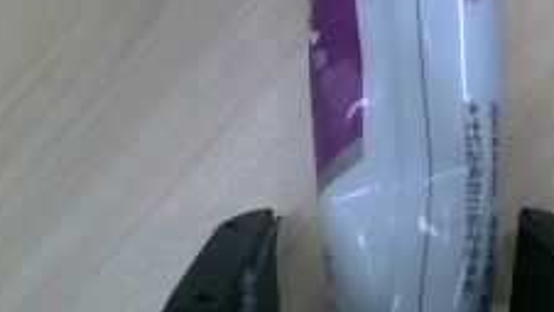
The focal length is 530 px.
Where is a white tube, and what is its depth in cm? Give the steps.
Location: (405, 50)
Endpoints: (322, 216), (493, 216)
Apparent size = 493 − 322 = 171 px
Actual size ≈ 2.9 cm
Distance = focal length × actual size ÷ apparent size = 530 × 2.9 ÷ 171 = 9.0 cm
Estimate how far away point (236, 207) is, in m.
0.12
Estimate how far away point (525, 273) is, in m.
0.09
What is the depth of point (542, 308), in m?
0.08
